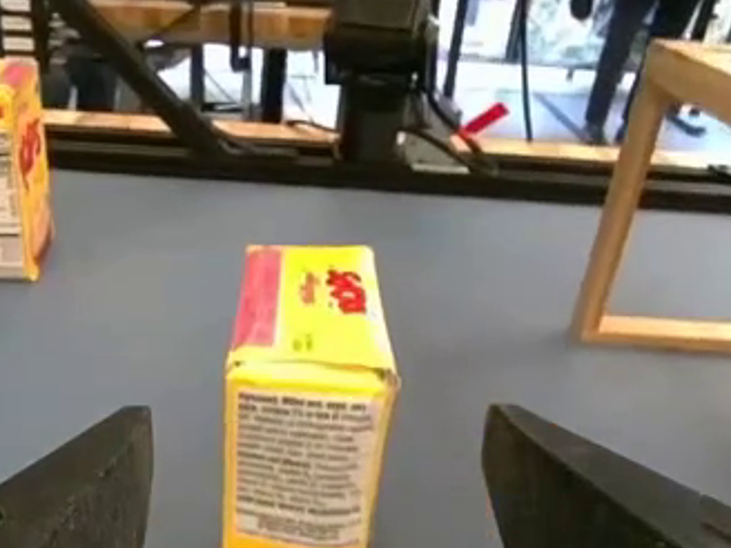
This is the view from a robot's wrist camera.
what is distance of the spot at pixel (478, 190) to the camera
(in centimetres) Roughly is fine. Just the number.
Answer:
66
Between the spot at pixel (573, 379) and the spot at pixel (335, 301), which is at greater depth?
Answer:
spot at pixel (573, 379)
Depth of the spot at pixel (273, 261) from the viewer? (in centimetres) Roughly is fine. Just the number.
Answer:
22
